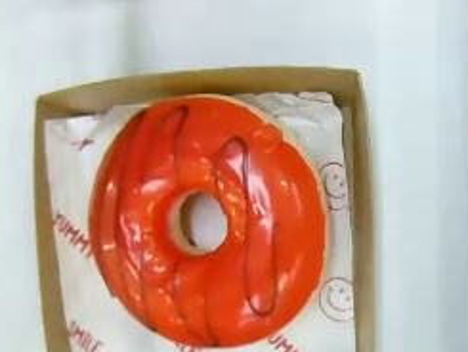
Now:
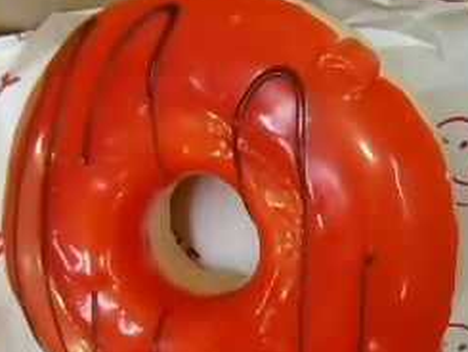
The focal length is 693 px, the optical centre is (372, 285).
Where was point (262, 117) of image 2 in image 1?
[229, 161]
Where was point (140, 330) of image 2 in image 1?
[164, 269]
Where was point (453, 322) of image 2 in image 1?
[334, 275]
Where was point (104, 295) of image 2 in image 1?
[146, 251]
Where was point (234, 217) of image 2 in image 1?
[211, 216]
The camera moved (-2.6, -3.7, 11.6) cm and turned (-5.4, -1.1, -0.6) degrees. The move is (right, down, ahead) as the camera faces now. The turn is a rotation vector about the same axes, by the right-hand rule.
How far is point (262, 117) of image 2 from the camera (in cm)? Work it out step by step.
In image 1: (229, 161)
Lens distortion: too large to triangulate
Depth ≈ 10.6 cm
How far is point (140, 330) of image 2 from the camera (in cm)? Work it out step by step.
In image 1: (164, 269)
Lens distortion: too large to triangulate
Depth ≈ 12.1 cm
